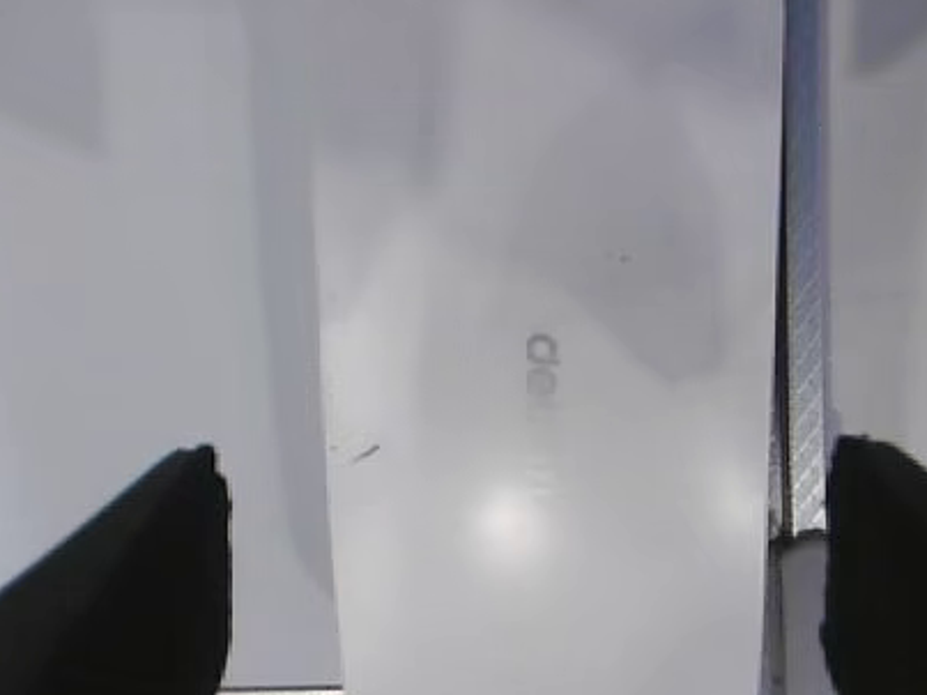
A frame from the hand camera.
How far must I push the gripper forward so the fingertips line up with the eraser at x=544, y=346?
4.5 centimeters or so.

